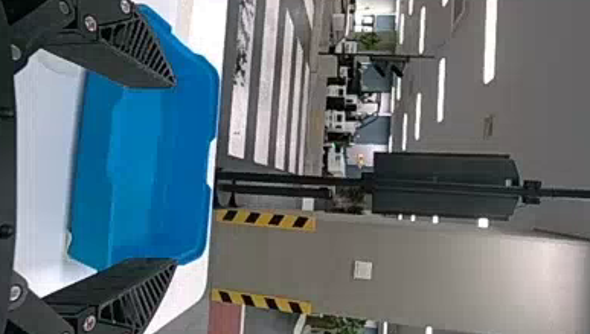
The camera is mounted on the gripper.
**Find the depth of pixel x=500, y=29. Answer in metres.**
approximately 4.17 m

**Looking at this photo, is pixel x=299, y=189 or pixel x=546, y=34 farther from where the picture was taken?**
pixel x=546, y=34

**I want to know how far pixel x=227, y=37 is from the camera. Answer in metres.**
approximately 2.66 m

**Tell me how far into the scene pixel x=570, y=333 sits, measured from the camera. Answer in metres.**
approximately 2.14 m

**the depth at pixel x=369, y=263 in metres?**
approximately 2.40 m

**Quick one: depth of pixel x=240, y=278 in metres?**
approximately 2.56 m

